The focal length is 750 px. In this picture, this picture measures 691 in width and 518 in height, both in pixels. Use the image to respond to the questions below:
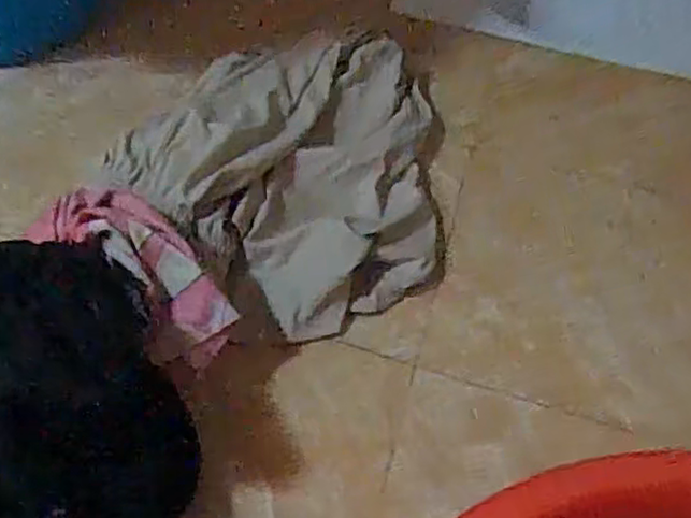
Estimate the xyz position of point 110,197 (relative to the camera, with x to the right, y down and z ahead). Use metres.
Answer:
(-0.209, -0.055, 0.653)

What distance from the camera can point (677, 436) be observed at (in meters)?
0.675

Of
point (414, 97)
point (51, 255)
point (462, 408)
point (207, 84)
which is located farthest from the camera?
point (414, 97)

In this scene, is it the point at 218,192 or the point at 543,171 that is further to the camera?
the point at 543,171

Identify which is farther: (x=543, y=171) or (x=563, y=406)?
(x=543, y=171)

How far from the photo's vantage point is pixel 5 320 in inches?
22.01

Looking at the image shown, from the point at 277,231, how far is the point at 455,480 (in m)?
0.285

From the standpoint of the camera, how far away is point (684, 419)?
69.2cm

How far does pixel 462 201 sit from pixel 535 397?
0.748 feet

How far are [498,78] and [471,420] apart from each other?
447mm

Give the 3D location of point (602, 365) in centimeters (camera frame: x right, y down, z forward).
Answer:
(24.5, 10.2, 73.1)

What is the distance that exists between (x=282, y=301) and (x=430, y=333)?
5.71 inches

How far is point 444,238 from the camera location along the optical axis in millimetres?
795

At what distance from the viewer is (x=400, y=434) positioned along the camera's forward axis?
653 millimetres

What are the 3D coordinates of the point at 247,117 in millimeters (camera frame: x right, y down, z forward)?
(-104, -150, 787)

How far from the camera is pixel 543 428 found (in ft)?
2.244

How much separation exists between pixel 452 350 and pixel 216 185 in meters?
0.274

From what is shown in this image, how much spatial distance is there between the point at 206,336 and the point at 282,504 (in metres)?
0.150

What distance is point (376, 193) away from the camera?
80.2 centimetres

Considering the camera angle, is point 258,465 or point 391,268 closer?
point 258,465

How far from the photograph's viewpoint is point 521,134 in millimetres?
878

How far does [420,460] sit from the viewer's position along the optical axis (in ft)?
2.094

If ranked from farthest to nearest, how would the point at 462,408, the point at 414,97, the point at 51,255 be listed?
the point at 414,97 > the point at 462,408 > the point at 51,255
